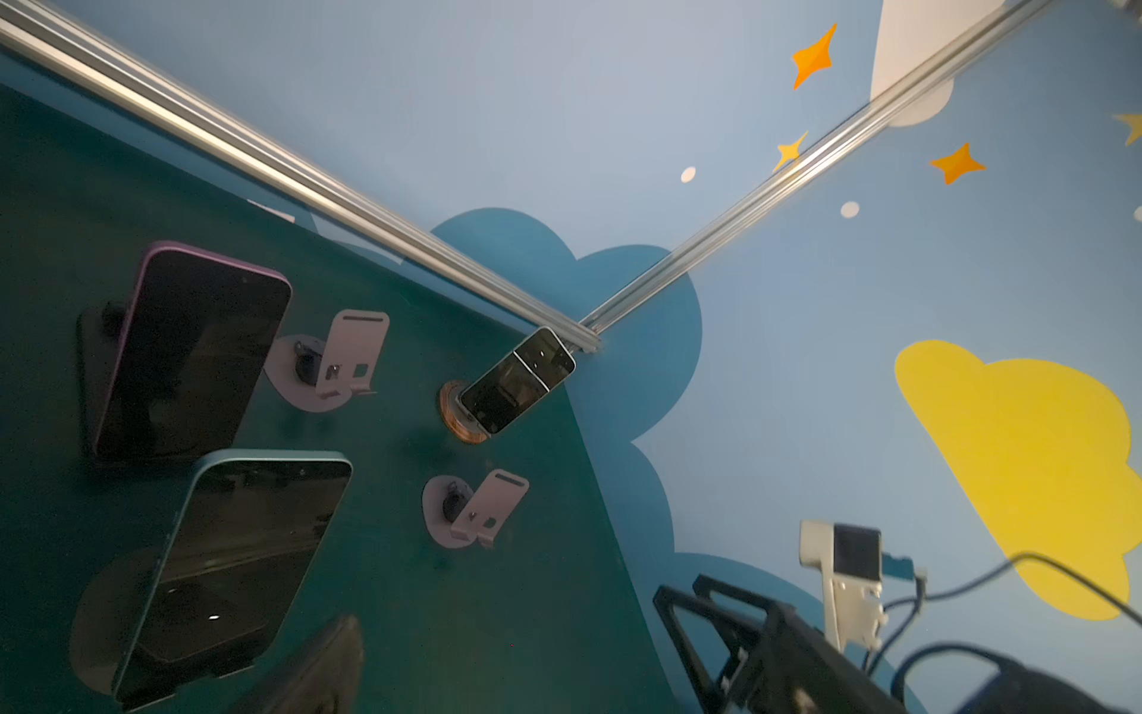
Prompt: In OpenGL-style texture coordinates with v = 0 at the bottom of the image, which has the smaller v, the black phone seen at (529, 373) or the blue-rimmed phone seen at (259, 507)?
Response: the blue-rimmed phone

Prompt: From the camera's view, which side of the purple phone seen at (208, 303) should you push, left or right, to slide it away from the black phone seen at (529, 373)?
Response: right

Prompt: Want the purple phone seen at (208, 303) closer to the image centre? Push it from which side, right or left?
Response: left

Prompt: Approaching the black phone seen at (529, 373) to sweep it over to the blue-rimmed phone seen at (259, 507): come at it from the right or left, in camera terms?
Response: right

Prompt: Would the blue-rimmed phone seen at (259, 507) need a longer hook than the black phone seen at (529, 373) to pull it in to the camera?
Response: no

